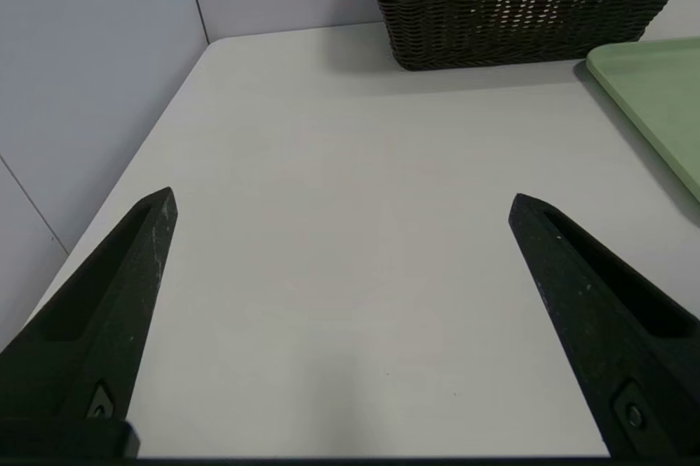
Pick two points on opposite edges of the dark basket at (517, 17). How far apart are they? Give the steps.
True size ≈ 24.8 cm
Edges: (382, 16), (654, 16)
Size in the image = 654 − 382 = 272 px
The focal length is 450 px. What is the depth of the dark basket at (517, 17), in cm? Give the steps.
Distance from the camera = focal length × true size / size in the image = 450 × 24.8 / 272 = 41.0 cm
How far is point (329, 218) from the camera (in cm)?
32.3
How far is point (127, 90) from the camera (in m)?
0.44
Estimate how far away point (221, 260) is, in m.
0.31
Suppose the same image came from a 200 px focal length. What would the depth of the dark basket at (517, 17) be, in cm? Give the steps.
Distance from the camera = focal length × true size / size in the image = 200 × 24.8 / 272 = 18.2 cm
